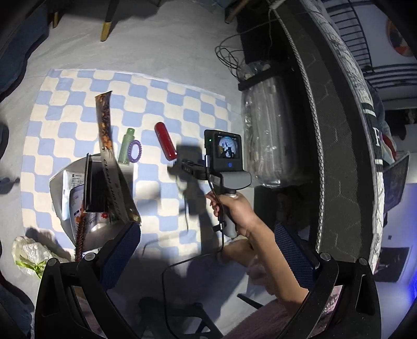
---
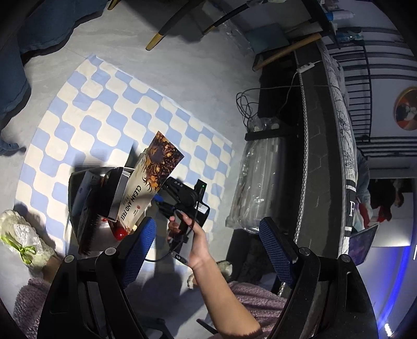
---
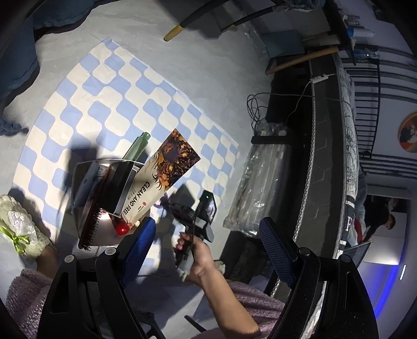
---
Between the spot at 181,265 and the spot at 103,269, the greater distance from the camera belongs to the spot at 181,265.
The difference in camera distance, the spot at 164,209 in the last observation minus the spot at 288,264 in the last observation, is 0.437 metres.
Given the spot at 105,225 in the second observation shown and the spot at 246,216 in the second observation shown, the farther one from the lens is the spot at 246,216 in the second observation shown.
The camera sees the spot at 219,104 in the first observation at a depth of 0.621 metres.
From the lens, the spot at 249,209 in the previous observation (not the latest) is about 0.707 metres away.
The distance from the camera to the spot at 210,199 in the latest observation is 0.405 metres.
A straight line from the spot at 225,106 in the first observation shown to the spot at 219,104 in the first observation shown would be 0.027 metres long.
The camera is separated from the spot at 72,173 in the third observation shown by 0.270 metres.
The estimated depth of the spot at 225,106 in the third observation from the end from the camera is 0.634 metres.
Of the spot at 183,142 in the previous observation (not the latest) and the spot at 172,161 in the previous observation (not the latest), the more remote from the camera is the spot at 183,142 in the previous observation (not the latest).
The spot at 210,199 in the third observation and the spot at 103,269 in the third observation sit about 0.351 metres from each other.
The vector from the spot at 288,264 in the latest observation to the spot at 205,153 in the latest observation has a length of 0.612 metres.
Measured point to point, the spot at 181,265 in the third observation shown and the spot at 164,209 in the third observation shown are 0.213 metres apart.
